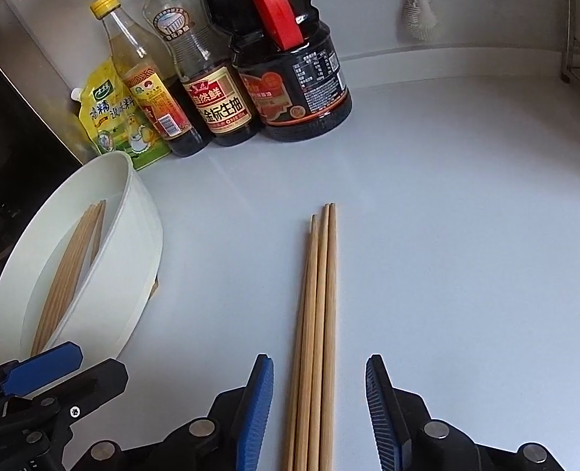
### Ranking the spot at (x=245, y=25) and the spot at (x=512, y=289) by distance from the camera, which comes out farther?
spot at (x=245, y=25)

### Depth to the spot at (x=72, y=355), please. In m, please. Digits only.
0.167

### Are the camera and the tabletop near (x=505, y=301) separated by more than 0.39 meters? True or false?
False

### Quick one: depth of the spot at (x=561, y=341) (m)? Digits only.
0.141

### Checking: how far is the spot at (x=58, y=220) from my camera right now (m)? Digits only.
0.391

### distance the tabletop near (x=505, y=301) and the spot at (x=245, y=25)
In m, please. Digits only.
0.306

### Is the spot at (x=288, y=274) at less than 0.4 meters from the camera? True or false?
True

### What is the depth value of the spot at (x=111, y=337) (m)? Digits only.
0.231

